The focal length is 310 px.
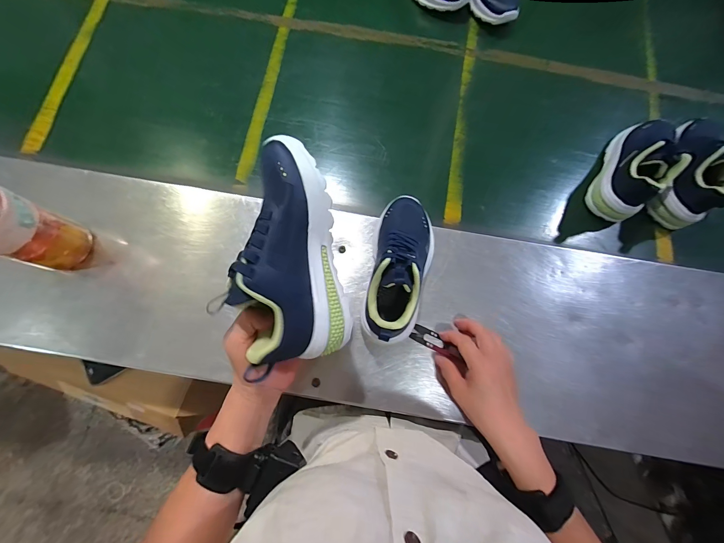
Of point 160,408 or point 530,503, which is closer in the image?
point 530,503

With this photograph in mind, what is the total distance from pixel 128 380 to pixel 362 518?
1.612ft

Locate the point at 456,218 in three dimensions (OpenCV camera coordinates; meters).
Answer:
(0.151, -0.085, 0.500)

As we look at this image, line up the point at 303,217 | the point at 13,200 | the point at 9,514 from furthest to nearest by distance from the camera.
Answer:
the point at 9,514 → the point at 13,200 → the point at 303,217

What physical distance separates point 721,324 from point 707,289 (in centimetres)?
4.8

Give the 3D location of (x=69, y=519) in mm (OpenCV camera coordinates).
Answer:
(-851, 721, 909)

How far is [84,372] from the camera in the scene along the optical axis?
0.511 meters

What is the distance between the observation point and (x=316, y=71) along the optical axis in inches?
21.70

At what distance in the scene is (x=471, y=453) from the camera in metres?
0.408

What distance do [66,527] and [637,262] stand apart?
5.025ft

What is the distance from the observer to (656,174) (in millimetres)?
459

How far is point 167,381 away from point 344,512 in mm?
433

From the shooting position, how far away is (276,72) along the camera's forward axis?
56.0cm

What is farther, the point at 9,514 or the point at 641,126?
the point at 9,514

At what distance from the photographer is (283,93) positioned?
0.543 meters

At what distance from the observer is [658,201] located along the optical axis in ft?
1.583

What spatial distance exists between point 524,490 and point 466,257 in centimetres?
28.5

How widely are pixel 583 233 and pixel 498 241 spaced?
0.540 feet

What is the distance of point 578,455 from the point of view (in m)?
0.937

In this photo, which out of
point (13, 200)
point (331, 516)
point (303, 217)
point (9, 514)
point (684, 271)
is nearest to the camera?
point (331, 516)

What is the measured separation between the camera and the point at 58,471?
94.8 centimetres

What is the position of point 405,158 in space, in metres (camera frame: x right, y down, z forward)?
(0.074, -0.192, 0.530)
